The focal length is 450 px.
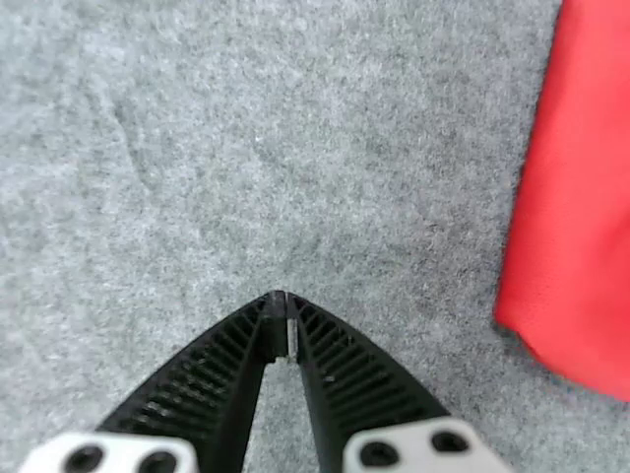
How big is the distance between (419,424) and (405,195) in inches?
3.48

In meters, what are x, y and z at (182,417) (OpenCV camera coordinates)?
(-0.022, 0.034, 0.083)

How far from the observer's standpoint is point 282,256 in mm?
145

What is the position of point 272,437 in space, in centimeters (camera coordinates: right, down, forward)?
(-1.0, 6.5, 14.3)

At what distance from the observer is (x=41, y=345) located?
134mm

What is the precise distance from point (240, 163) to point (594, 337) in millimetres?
130

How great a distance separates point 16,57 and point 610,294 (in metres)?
0.203

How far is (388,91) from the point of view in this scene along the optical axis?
0.499 feet

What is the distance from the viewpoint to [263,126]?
145mm

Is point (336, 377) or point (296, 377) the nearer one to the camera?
point (336, 377)

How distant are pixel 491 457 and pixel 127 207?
11.6cm

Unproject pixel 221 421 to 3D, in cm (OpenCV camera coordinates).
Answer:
(-1.5, 3.5, 8.3)

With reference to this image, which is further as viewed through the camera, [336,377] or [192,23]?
[192,23]

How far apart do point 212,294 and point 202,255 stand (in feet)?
0.041

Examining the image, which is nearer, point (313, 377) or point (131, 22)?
point (313, 377)

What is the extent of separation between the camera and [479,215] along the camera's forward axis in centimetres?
15.7

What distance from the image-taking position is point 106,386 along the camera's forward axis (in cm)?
13.7

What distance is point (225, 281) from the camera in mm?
143

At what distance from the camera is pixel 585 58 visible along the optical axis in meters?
0.155

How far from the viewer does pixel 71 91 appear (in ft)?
0.449

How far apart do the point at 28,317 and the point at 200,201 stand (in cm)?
6.1
